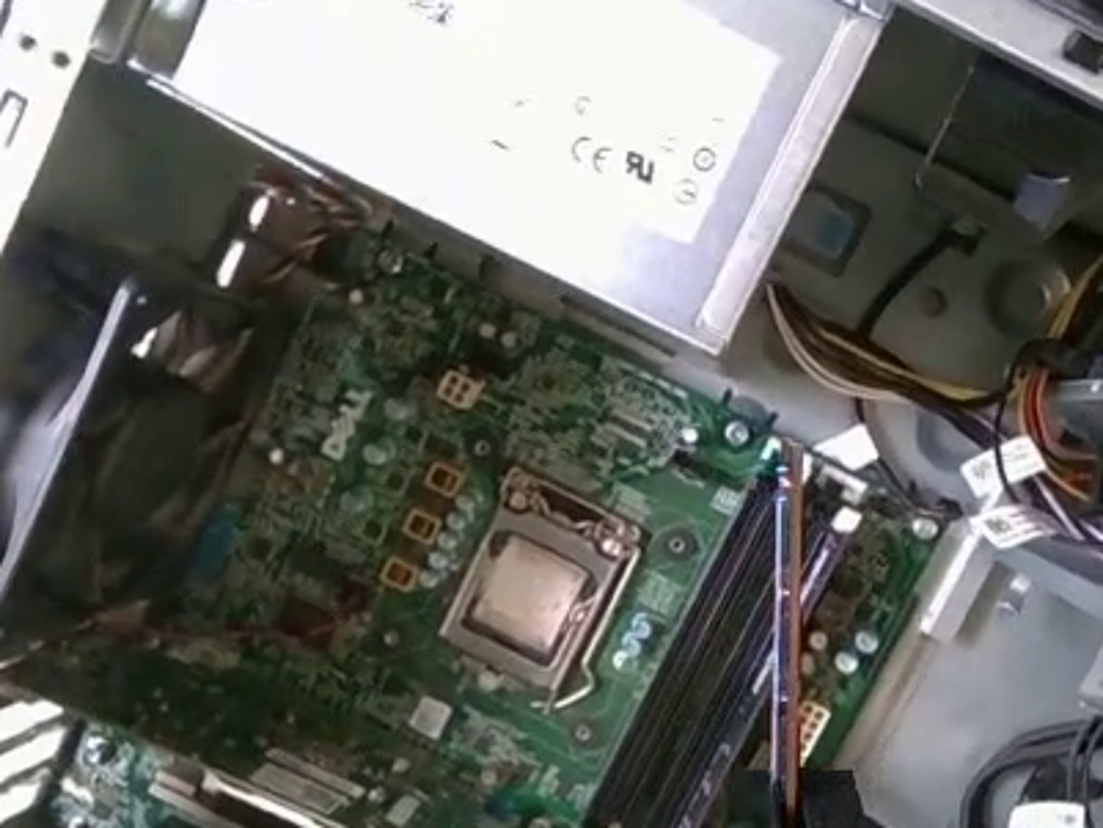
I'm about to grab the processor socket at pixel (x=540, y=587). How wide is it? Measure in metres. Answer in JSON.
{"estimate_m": 0.048}

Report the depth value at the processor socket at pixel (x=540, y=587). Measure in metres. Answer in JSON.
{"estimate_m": 0.376}

